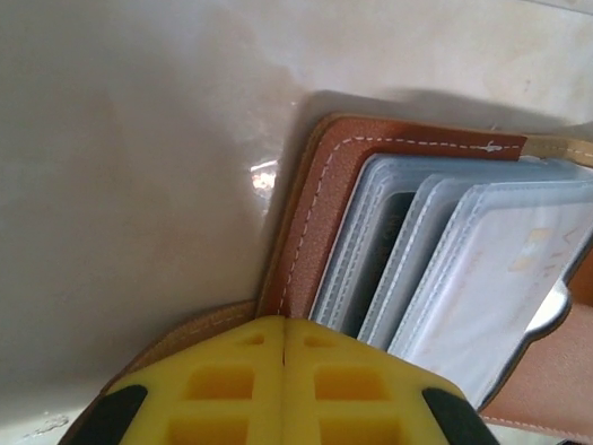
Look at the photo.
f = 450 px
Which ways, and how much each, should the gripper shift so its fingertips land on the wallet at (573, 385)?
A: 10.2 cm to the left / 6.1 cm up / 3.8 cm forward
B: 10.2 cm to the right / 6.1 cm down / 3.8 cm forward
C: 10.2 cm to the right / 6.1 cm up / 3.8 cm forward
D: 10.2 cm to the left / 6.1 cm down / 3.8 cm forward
B: 10.2 cm to the right / 6.1 cm down / 3.8 cm forward
